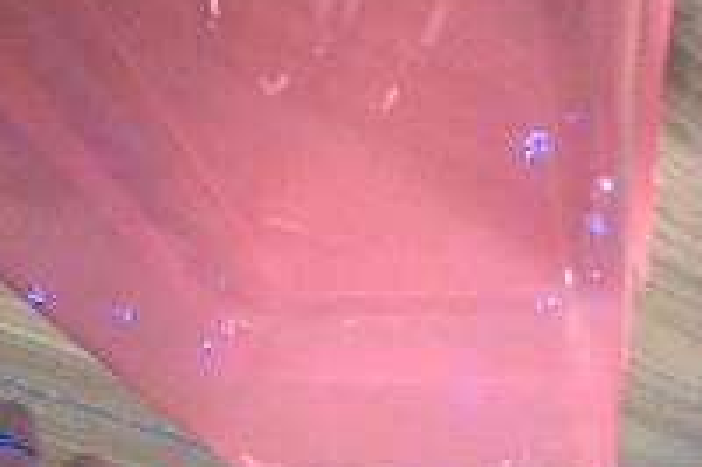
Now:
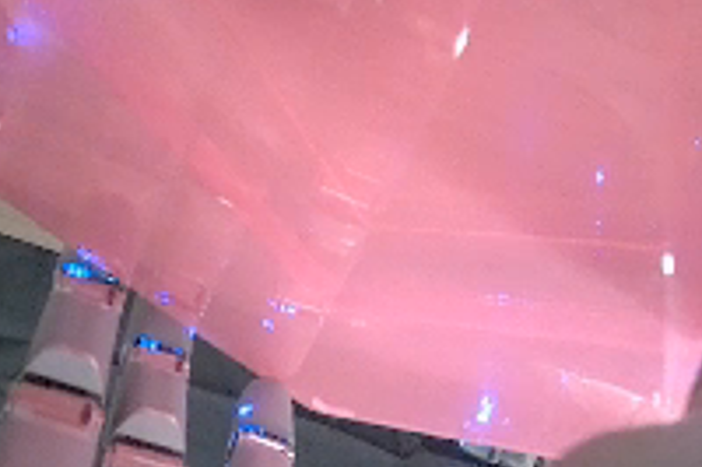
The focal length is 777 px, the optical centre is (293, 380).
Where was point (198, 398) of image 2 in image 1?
out of view
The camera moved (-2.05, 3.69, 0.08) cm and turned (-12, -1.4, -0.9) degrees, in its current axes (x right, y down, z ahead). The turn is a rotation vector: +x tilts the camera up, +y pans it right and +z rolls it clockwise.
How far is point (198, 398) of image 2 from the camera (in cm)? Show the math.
Match in image 1: out of view, so can't triangulate
Depth ≈ 79.2 cm
